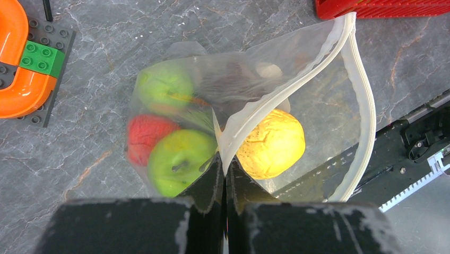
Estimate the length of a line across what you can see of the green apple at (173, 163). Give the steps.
Real size ≈ 6.9 cm
Edge pixels: (154, 184), (204, 133)
Size in pixels = √((204 - 154)² + (184 - 133)²) = 71 px
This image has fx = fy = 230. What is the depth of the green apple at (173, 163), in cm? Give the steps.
Depth = focal length × real size / size in pixels = 230 × 6.9 / 71 = 22.4 cm
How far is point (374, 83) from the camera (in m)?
0.401
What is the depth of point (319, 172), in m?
0.376
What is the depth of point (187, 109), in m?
0.262
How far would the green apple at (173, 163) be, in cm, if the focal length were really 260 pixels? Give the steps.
Depth = focal length × real size / size in pixels = 260 × 6.9 / 71 = 25.3 cm
